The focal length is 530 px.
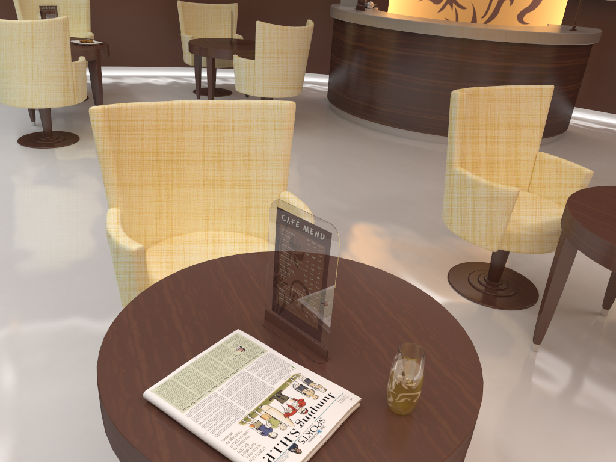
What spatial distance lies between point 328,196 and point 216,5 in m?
3.81

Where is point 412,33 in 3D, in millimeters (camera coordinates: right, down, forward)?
(972, -1829, 4938)

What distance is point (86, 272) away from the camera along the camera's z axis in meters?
2.71

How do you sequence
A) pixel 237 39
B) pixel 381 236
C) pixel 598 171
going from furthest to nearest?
pixel 237 39
pixel 598 171
pixel 381 236

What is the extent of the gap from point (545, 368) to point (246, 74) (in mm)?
3687

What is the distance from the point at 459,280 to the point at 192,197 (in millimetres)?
1547

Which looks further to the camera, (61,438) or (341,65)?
(341,65)

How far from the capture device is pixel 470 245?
3.30 metres

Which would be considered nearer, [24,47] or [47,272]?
[47,272]

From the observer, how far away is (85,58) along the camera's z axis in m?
4.37

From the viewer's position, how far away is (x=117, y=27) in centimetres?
689

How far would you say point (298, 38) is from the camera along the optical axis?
15.8 ft

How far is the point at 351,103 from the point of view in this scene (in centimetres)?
568

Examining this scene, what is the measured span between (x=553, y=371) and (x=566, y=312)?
529 millimetres

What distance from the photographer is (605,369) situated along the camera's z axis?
2319 millimetres

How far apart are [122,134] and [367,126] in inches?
159

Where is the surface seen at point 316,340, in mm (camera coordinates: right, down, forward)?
(20, 249, 1209)

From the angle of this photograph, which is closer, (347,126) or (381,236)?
(381,236)

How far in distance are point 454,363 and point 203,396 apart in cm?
57

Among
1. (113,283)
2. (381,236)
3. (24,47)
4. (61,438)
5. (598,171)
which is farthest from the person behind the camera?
(598,171)

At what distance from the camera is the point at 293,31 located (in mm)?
4737

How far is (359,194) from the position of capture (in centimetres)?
394

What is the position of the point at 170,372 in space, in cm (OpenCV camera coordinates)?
(-29, 30, 114)
